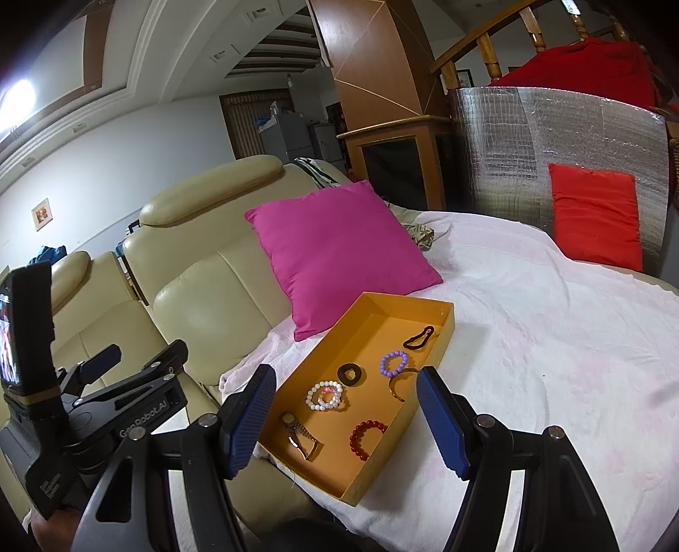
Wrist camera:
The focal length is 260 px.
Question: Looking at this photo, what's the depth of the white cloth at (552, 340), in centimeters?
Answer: 36.7

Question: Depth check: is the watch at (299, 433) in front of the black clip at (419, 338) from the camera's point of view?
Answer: yes

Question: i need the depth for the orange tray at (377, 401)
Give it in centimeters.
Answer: 39.4

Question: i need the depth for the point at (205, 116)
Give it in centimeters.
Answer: 296.2

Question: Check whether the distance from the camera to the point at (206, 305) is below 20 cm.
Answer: no

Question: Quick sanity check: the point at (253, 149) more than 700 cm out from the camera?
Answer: no

